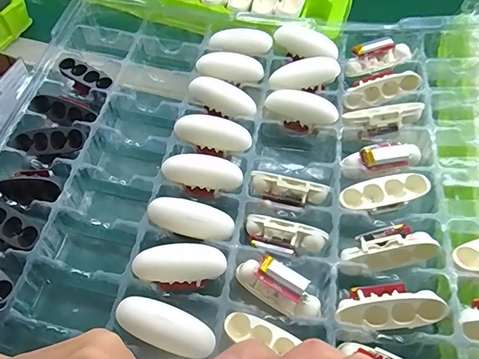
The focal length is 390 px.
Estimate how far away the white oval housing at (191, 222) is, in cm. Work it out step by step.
Edges: (147, 208), (234, 231)
Real size ≈ 6.8 cm
Size in pixels = √((234 - 147)² + (231 - 208)²) = 90 px
Distance from the camera = focal length · real size / size in pixels = 390 · 6.8 / 90 = 29.5 cm
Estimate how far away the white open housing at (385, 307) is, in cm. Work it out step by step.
Edges: (337, 307), (448, 307)
Real size ≈ 7.5 cm
Size in pixels = 448 - 337 = 111 px
Distance from the camera = focal length · real size / size in pixels = 390 · 7.5 / 111 = 26.4 cm
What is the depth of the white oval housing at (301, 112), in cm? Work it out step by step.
Edges: (264, 101), (339, 117)
Real size ≈ 7.1 cm
Size in pixels = √((339 - 264)² + (117 - 101)²) = 77 px
Distance from the camera = focal length · real size / size in pixels = 390 · 7.1 / 77 = 36.0 cm
